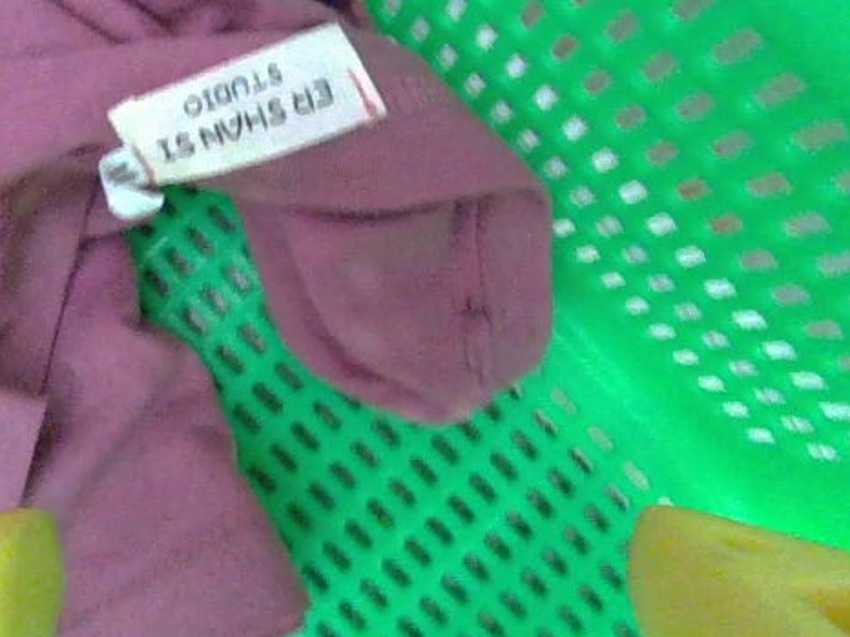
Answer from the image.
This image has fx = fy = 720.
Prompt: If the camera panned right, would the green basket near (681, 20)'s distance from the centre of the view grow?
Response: No

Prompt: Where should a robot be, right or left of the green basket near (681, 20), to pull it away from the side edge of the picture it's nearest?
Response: Left

